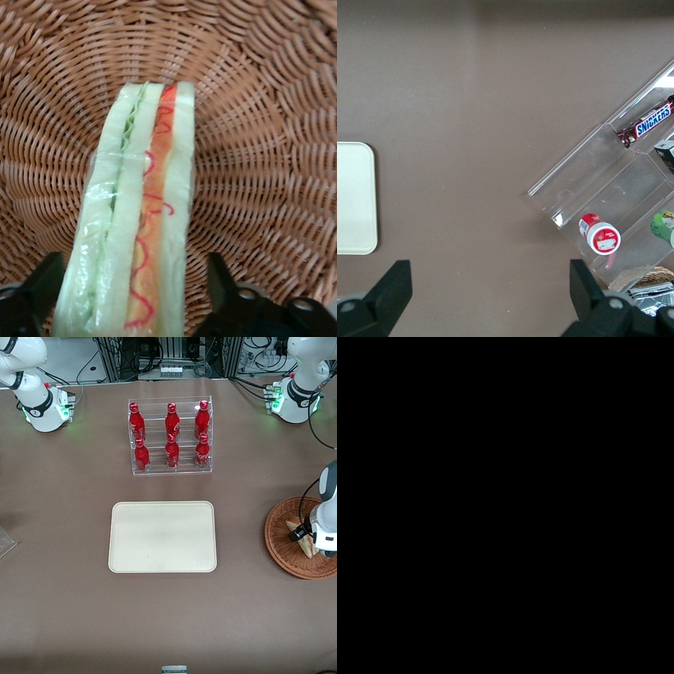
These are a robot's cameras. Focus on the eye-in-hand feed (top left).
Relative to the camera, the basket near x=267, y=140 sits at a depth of 18.7 cm.
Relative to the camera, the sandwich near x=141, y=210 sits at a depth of 11.8 cm.
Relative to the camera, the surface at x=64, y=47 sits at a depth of 18.0 cm.
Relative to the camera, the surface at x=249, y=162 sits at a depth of 19.2 cm.
